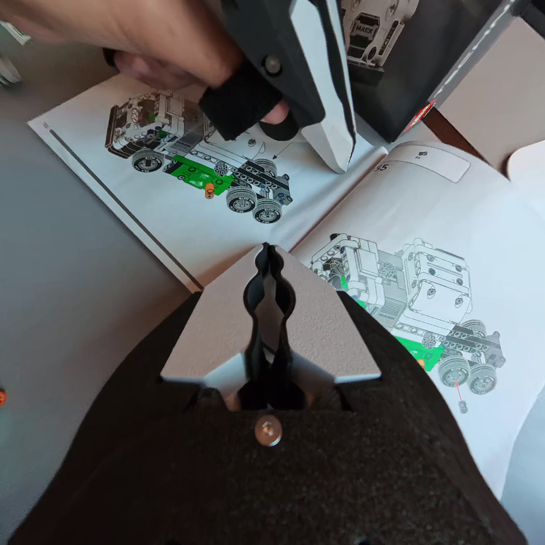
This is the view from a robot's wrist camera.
Need depth of the spot at pixel <7, 229> from the camera. In cm, please.
Answer: ~14.8cm.
From where the camera is, is the spot at pixel <26, 161> the more distant one compared to the spot at pixel <526, 143>? Write 1 for yes and 0 for no.
Answer: 0
Which of the spot at pixel <27, 484> or the spot at pixel <297, 337> is the shorter distance from the camera?
Answer: The spot at pixel <297, 337>.
Tell me the distance from the viewpoint to the spot at pixel <278, 157>. In cm, please.
Answer: ~16.6cm.
So is the spot at pixel <16, 48> further from the camera than 14cm, would you say? Write 1 for yes and 0 for no.
Answer: 1
